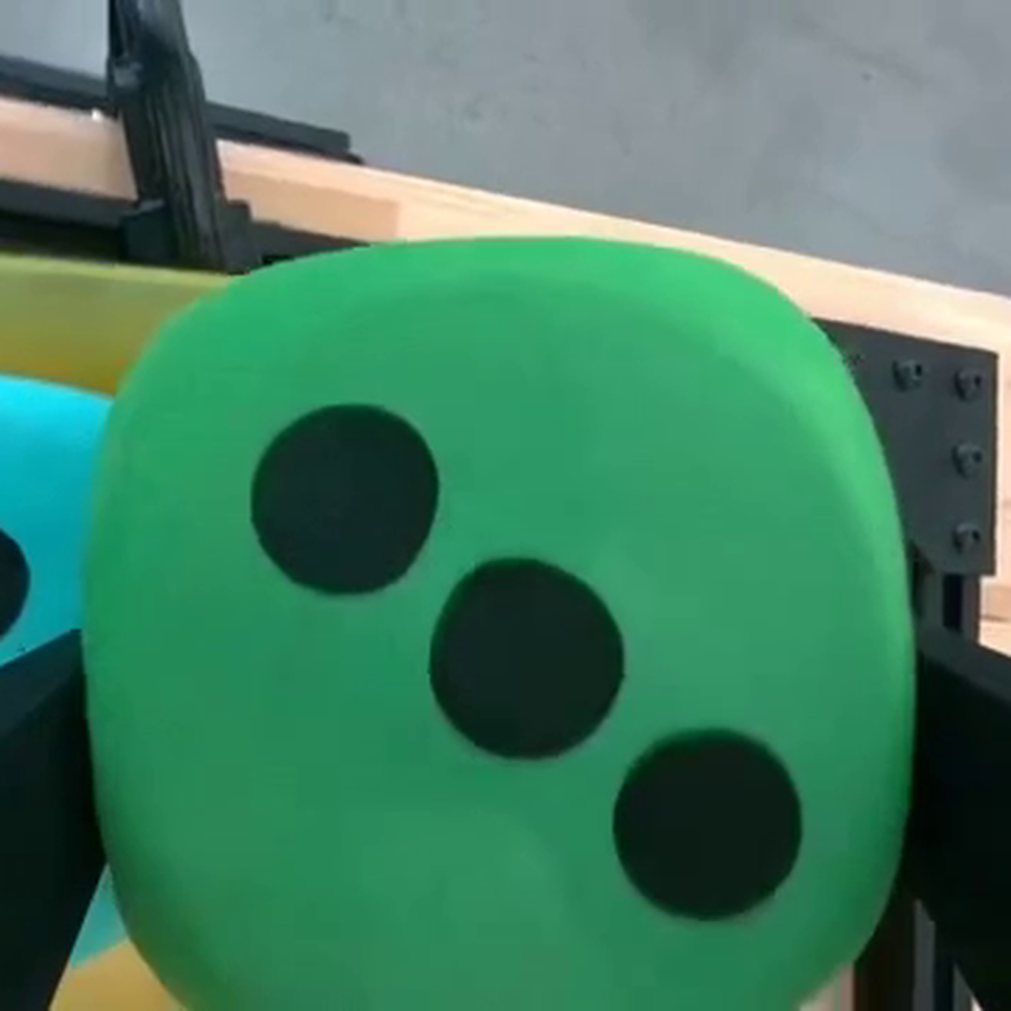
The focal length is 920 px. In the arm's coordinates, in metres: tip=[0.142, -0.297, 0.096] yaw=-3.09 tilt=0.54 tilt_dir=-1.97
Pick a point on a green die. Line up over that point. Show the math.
Green die: pixel (501, 700)
Going straight down, the gripper lands at: (514, 659)
Gap right in the picture ≈ -0.011 m
Gap up in the picture ≈ -0.002 m
Picture right, in the arm's axes = (cos(yaw), sin(yaw)) = (cos(-3.09), sin(-3.09)) = (-0.999, -0.052)
Picture up, in the arm's axes = (-sin(yaw), cos(yaw)) = (0.052, -0.999)
Move = gap right × picture right + gap up × picture up = -0.011 × (-0.999, -0.052) + (-0.002) × (0.052, -0.999) = (0.011, 0.003) m
Target = tip + move = (0.142, -0.297) + (0.011, 0.003) = (0.153, -0.294) m
Length of the move = √(0.011² + 0.003²) = 0.011 m
Lined up before the move (within 0.02 m)? 0.011 < 0.02, so yes
